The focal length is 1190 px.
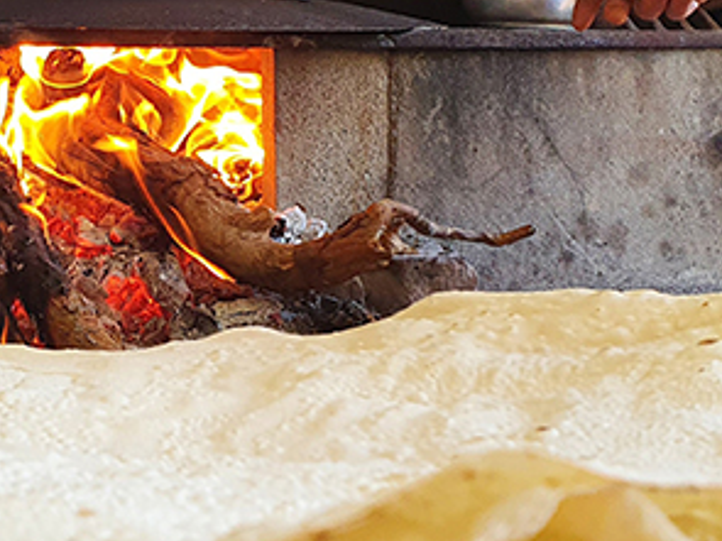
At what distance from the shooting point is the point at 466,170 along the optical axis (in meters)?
2.85

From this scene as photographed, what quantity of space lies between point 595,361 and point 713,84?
8.56 ft

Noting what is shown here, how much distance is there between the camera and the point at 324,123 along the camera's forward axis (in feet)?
8.98

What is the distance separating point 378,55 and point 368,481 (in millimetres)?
2401

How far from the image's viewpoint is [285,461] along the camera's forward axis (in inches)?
17.3

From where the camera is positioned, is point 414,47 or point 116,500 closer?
point 116,500

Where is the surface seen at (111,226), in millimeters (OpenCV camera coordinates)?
(-599, -105, 2808)

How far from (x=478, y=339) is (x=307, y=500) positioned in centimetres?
25

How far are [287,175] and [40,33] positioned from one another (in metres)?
0.70

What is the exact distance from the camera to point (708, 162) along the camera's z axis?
3054mm

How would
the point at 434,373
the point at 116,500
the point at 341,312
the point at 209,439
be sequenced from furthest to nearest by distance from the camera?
the point at 341,312 → the point at 434,373 → the point at 209,439 → the point at 116,500

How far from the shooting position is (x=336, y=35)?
2.66 m

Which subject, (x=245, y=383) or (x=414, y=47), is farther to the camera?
(x=414, y=47)

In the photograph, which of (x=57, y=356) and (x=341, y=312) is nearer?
(x=57, y=356)

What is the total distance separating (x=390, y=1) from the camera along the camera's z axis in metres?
3.10

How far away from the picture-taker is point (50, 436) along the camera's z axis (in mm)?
466

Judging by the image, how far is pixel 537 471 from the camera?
353mm

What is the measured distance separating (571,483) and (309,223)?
238 centimetres

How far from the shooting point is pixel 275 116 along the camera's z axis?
106 inches

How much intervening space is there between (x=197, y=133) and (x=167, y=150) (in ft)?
0.57

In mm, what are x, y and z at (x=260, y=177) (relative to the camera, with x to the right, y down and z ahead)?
(-246, -227, 2882)

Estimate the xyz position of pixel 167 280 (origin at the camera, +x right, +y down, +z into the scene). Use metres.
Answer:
(-0.44, 0.02, 2.70)

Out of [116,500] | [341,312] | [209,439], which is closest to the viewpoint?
[116,500]
